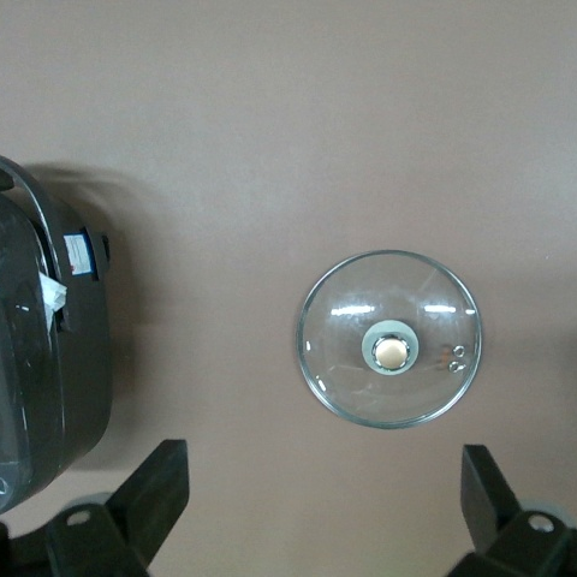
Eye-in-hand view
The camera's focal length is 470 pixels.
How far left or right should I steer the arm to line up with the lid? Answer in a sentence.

The lateral move that lines the hand up with the lid is 5.3 centimetres right.

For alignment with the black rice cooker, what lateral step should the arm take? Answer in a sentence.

Seen from the wrist camera, the black rice cooker is offset from the fingertips by 32.2 centimetres left.

